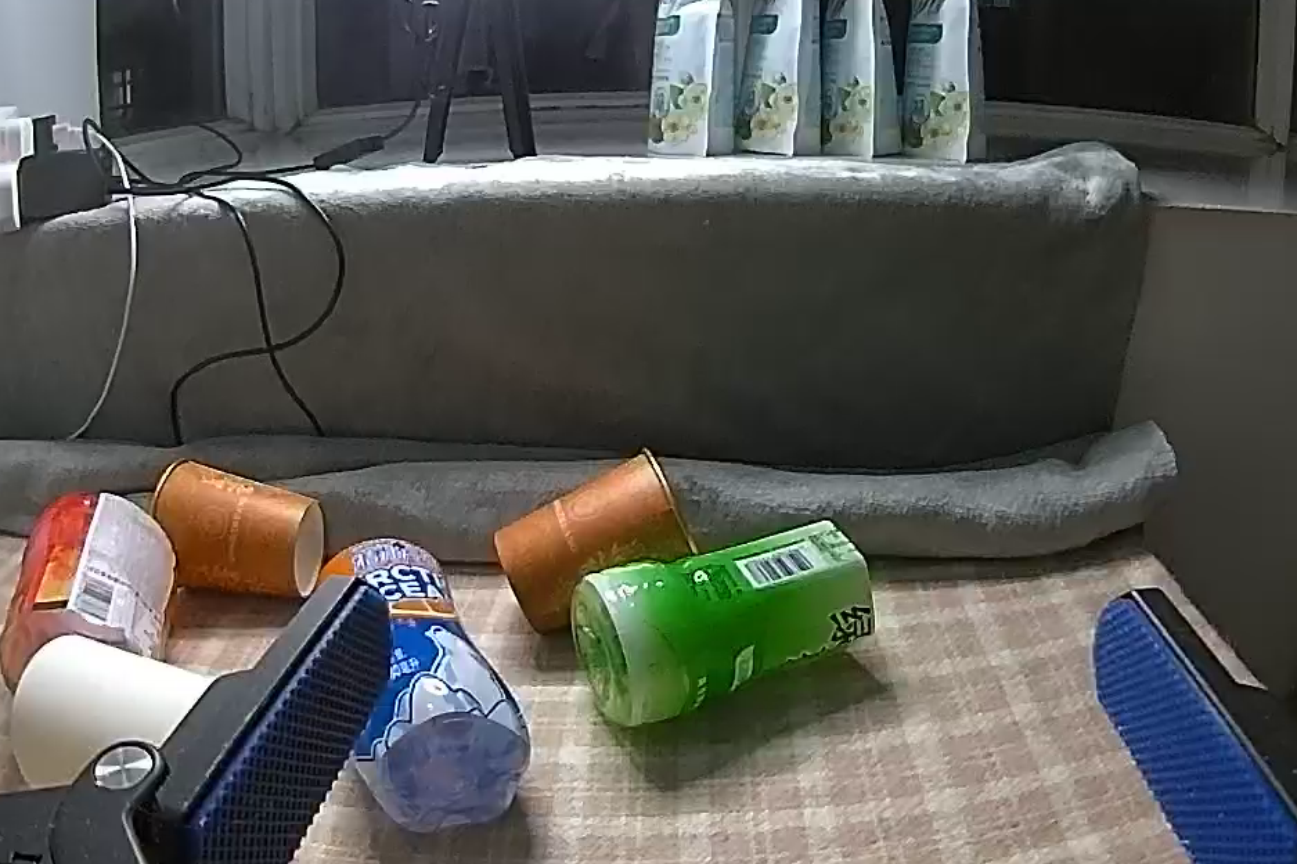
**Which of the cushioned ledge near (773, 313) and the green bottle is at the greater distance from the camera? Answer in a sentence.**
Depth comparison of the cushioned ledge near (773, 313) and the green bottle: the farther is the cushioned ledge.

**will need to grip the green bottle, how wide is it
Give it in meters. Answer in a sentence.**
A gripper closing on the green bottle needs an opening of about 0.054 m.

